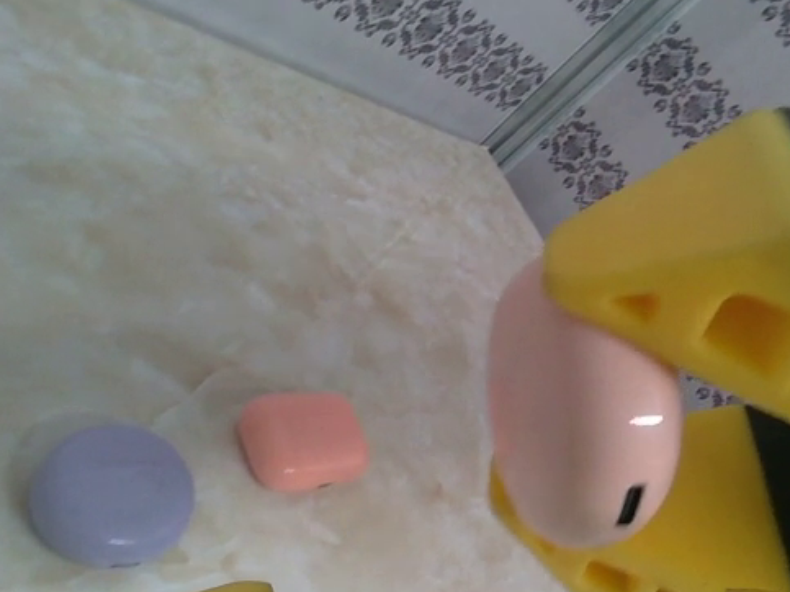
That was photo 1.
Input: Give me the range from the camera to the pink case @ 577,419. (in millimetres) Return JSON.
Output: {"value_mm": 89}
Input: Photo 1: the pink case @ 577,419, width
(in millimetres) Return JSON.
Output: {"value_mm": 36}
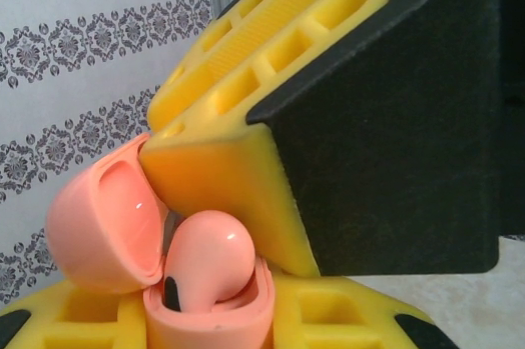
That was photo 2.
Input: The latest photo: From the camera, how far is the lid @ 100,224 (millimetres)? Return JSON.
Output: {"value_mm": 64}
